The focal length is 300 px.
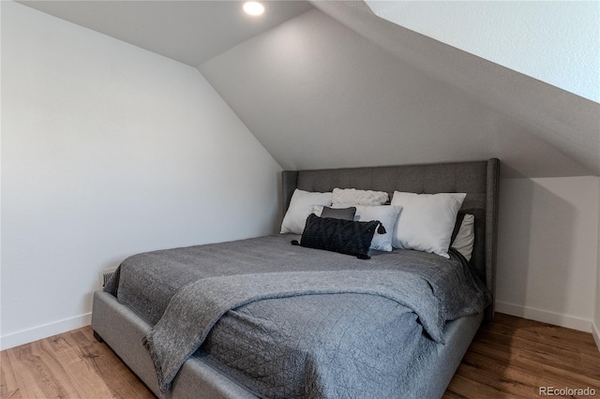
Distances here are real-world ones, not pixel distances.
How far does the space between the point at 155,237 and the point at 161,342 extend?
59.9 inches

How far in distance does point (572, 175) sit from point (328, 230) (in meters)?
1.79

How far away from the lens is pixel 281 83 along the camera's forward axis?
2.63 metres

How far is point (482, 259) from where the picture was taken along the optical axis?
7.56 feet

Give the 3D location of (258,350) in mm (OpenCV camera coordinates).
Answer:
(-147, 532, 1057)

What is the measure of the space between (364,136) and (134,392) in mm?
2428

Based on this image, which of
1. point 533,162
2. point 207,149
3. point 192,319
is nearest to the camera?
point 192,319

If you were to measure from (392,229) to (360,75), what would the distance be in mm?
1169

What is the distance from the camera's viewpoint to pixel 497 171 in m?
2.26

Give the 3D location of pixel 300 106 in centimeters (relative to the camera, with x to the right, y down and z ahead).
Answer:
(0, -86, 276)

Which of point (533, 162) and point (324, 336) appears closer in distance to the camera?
point (324, 336)

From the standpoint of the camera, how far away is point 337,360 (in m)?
0.93

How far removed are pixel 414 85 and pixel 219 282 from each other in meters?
1.81

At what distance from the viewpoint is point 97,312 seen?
1993mm

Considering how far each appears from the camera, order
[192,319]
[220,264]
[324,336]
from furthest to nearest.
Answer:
[220,264] > [192,319] > [324,336]

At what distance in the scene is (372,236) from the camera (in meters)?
2.10

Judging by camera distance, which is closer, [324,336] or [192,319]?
[324,336]

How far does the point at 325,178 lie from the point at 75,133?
224cm

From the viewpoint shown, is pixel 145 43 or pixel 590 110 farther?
pixel 145 43

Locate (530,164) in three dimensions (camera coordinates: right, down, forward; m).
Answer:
(1.69, -0.26, 2.21)

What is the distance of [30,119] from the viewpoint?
2.05m

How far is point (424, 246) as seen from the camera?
83.7 inches

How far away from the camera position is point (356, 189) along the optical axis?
2975mm
